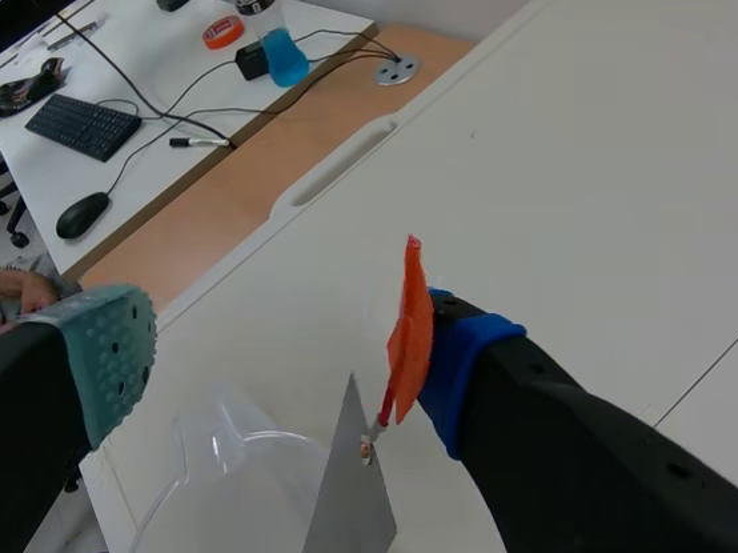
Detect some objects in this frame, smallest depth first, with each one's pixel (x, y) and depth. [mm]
1. black computer mouse: [80, 216], 867 mm
2. black power adapter: [251, 60], 925 mm
3. black keyboard: [95, 131], 1045 mm

